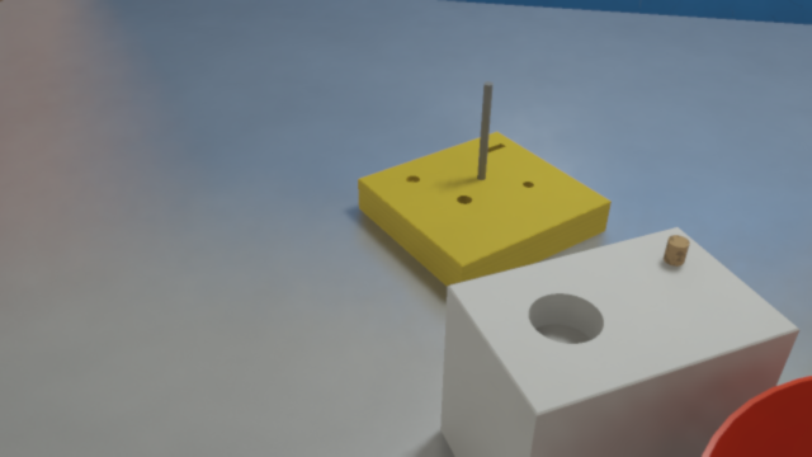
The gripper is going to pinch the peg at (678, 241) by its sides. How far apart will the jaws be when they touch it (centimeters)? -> 0.7 cm.
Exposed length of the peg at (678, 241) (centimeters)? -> 0.7 cm.
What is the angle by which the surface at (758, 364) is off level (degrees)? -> 90 deg.
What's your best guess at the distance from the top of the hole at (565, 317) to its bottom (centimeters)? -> 1.2 cm.
